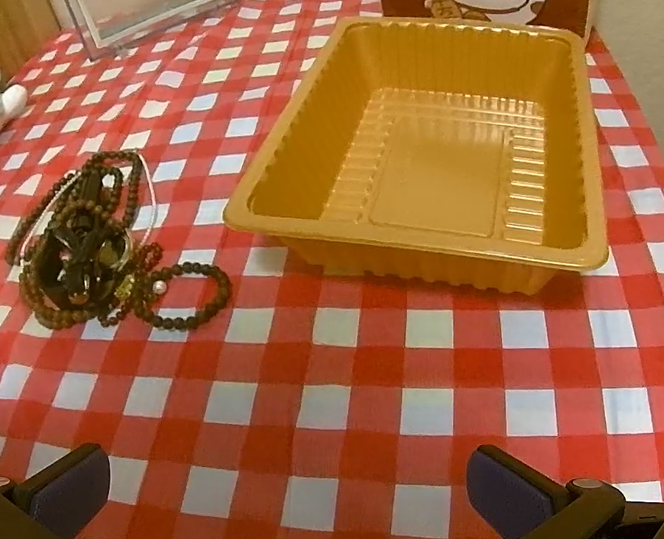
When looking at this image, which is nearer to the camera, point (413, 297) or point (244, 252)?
point (413, 297)

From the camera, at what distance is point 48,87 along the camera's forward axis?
65.7 centimetres

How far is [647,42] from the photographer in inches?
27.85

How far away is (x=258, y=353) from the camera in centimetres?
32.6

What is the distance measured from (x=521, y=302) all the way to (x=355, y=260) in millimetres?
107

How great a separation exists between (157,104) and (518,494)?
0.555 meters

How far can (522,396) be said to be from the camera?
0.922ft

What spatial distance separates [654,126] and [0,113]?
99.3 centimetres

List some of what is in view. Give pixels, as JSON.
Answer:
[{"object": "bracelet", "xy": [193, 297]}]

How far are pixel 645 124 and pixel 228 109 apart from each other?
1.290 feet

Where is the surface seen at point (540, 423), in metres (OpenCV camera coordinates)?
(0.112, 0.079, 0.268)

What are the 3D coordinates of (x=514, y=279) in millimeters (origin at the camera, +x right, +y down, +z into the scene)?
(108, 4, 314)

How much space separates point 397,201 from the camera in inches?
15.54

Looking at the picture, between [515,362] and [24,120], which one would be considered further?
[24,120]

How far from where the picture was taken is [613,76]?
478 mm

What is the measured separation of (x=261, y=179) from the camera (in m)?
0.340

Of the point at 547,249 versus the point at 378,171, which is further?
the point at 378,171

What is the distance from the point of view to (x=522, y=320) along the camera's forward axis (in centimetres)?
31.5
